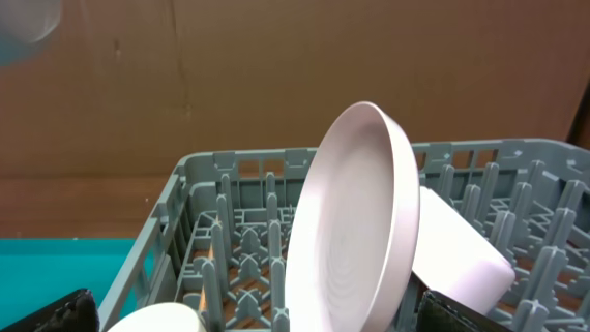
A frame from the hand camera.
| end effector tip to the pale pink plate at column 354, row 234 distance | 17.5 centimeters |
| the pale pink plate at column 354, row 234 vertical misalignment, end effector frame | down 6.8 centimeters |
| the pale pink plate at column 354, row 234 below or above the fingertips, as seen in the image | above |
